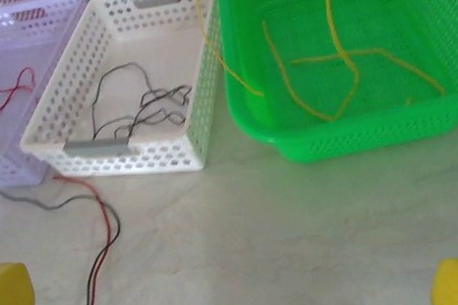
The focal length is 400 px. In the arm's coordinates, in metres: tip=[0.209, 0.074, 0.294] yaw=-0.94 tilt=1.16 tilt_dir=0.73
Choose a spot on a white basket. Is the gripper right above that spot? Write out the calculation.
White basket: pixel (132, 159)
Going straight down, the gripper lands: below the picture
Offset right in the picture ≈ -0.169 m
Offset up in the picture ≈ 0.233 m
Picture right, in the arm's axes = (cos(yaw), sin(yaw)) = (cos(-0.94), sin(-0.94)) = (0.590, -0.808)
Picture up, in the arm's axes = (-sin(yaw), cos(yaw)) = (0.808, 0.590)
Move = offset right × picture right + offset up × picture up = -0.169 × (0.590, -0.808) + 0.233 × (0.808, 0.590) = (0.089, 0.274) m
New position = tip + move = (0.209, 0.074) + (0.089, 0.274) = (0.298, 0.348) m
Length of the move = √(0.089² + 0.274²) = 0.288 m
Lined up (within 0.02 m)? 0.288 ≥ 0.02, so no
